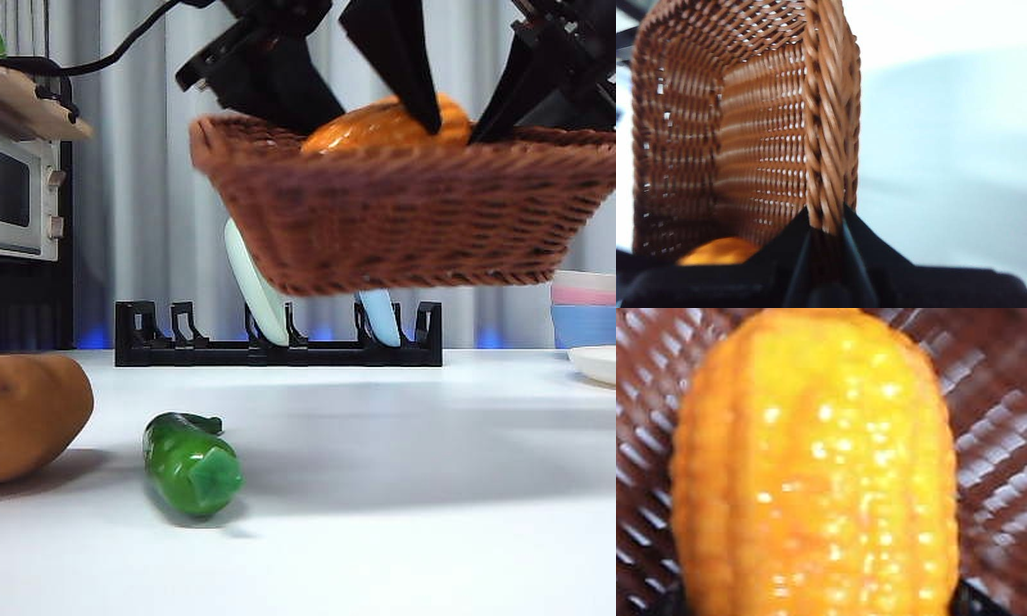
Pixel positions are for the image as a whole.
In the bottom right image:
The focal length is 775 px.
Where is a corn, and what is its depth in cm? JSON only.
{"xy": [818, 553], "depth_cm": 11.2}
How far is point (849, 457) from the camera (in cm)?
11.6
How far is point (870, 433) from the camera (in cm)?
11.8
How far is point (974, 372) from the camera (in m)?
0.206
